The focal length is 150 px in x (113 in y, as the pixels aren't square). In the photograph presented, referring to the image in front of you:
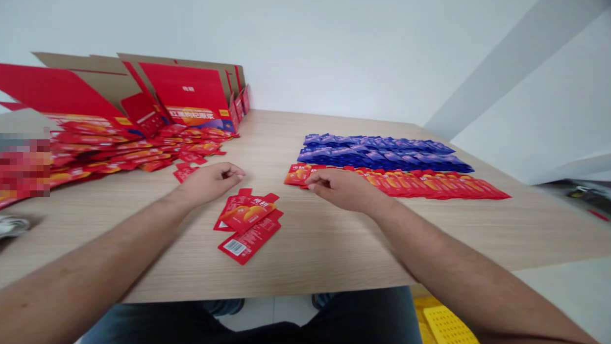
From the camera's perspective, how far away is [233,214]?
30.3 centimetres

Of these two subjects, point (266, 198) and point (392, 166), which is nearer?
point (266, 198)

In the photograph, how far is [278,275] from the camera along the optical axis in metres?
0.239

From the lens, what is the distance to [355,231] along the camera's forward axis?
322 millimetres

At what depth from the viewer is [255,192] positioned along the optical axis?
38.8cm

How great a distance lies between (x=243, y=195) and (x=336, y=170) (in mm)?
246

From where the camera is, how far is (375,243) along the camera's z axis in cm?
30.6

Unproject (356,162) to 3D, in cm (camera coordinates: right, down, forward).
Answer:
(16.4, -4.0, 50.1)

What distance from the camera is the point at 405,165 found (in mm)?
501

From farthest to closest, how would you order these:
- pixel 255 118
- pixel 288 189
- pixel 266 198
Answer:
pixel 255 118 → pixel 288 189 → pixel 266 198

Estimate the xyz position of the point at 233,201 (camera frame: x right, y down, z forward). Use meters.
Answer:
(-0.167, 0.092, 0.345)

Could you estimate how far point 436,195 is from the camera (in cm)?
43.6

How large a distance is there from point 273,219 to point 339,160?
320 millimetres

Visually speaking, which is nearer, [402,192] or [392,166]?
[402,192]

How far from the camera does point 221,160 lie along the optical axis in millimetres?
488

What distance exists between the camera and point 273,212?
13.50 inches

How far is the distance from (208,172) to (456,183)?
26.63 inches

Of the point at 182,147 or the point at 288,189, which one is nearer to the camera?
the point at 288,189

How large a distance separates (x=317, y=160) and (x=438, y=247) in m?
0.388

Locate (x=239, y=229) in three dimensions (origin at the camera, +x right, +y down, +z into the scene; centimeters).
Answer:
(-12.7, 14.4, 28.3)

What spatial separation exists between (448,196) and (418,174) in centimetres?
11.4

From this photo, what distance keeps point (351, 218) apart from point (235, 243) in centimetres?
24.6

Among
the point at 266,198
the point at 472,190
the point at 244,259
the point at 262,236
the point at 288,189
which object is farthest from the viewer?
the point at 472,190
